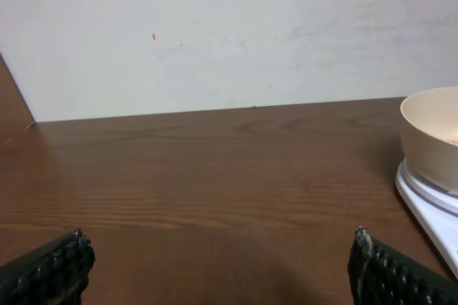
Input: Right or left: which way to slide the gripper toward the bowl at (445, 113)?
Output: right
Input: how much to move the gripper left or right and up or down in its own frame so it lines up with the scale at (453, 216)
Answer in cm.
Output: right by 22.5 centimeters, down by 10.0 centimeters
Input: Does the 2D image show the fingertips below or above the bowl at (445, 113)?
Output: below
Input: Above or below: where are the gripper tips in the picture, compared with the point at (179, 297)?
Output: above
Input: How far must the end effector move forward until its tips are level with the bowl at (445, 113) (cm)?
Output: 25.7 centimeters
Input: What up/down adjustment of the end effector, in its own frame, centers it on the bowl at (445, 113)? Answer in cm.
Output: down by 3.3 centimeters
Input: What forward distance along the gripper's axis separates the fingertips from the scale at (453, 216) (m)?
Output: 0.141 meters
